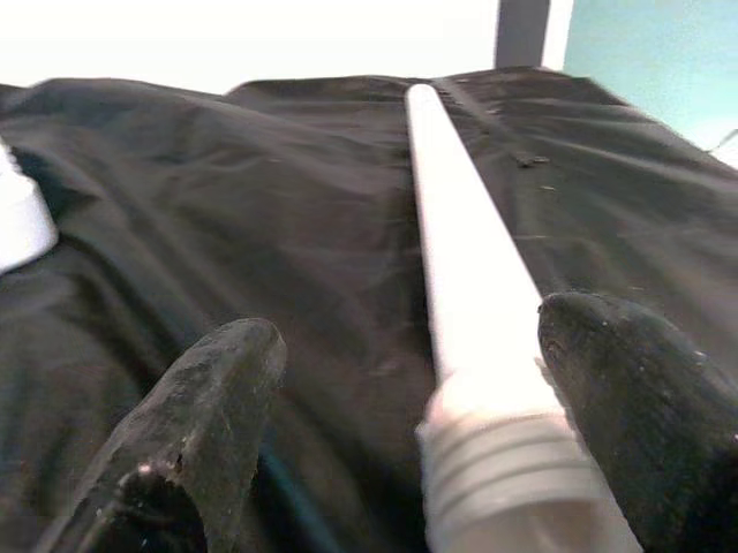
<question>Camera-to-surface at (x=514, y=459) range? Use centimeters.</question>
<answer>8.8 cm</answer>
<question>What's the distance to the surface at (x=460, y=308) from the camera position? Use centimeters.</question>
<answer>14.0 cm</answer>
<question>Could you estimate how far the surface at (x=331, y=383) is from the camera? Use centimeters.</question>
<answer>13.6 cm</answer>
<question>How far from the camera would you say the surface at (x=688, y=289) is? Use centimeters.</question>
<answer>19.3 cm</answer>
<question>The surface at (x=737, y=214): less than 10 cm from camera? (yes/no)</question>
<answer>No</answer>
<question>How far off is the surface at (x=468, y=310) from whoever took this picture? Use centimeters.</question>
<answer>13.7 cm</answer>
